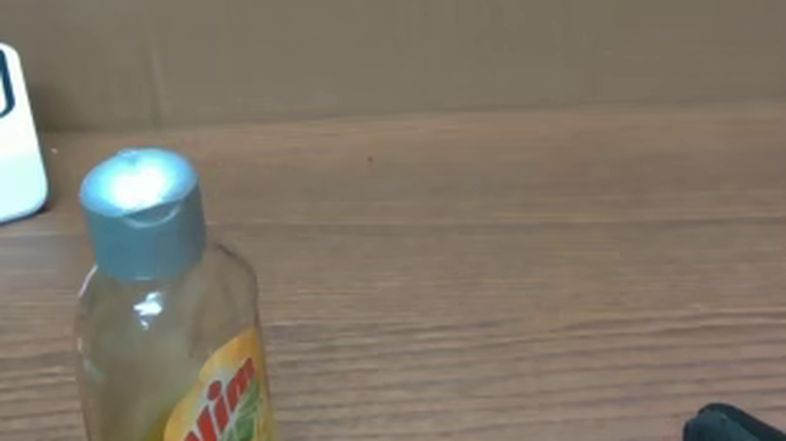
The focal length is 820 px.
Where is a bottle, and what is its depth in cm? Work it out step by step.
Location: (172, 346)
Endpoints: (80, 393), (262, 365)
Span in pixels = √((262 - 80)² + (393 - 365)²) = 184 px
True span ≈ 5.3 cm
Distance from the camera = focal length · true span / span in pixels = 820 · 5.3 / 184 = 23.6 cm
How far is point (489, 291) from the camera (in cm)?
42.2
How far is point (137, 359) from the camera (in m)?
0.223
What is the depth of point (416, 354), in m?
0.383
